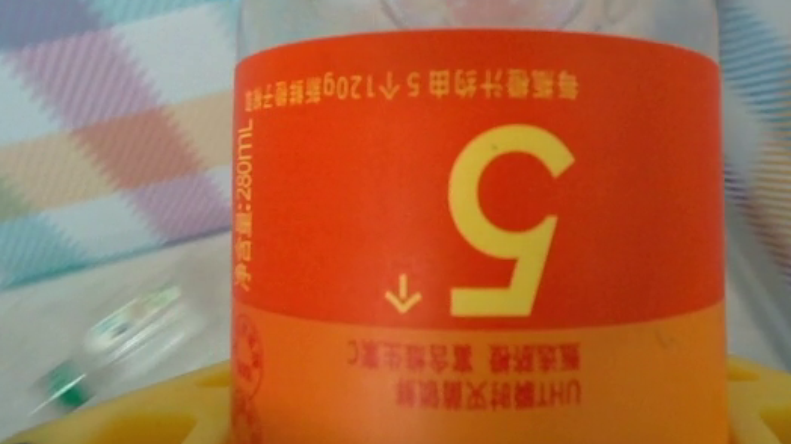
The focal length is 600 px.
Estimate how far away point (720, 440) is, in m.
0.062
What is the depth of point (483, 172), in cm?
5.4
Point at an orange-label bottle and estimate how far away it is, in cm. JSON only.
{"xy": [479, 224], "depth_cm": 5.4}
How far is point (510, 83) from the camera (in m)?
0.054
